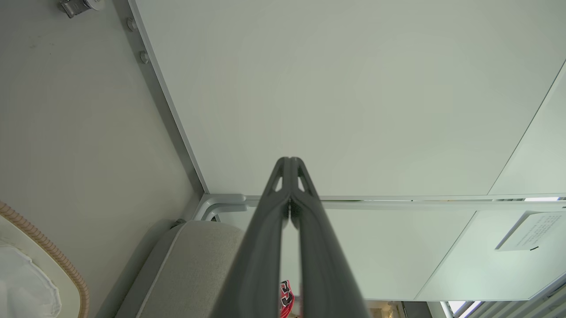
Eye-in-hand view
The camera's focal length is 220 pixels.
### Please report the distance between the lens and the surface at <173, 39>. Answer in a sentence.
Its depth is about 0.618 metres.

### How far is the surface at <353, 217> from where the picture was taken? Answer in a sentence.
I'd say 0.912 metres.

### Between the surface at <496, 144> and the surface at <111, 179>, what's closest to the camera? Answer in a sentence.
The surface at <111, 179> is closest.

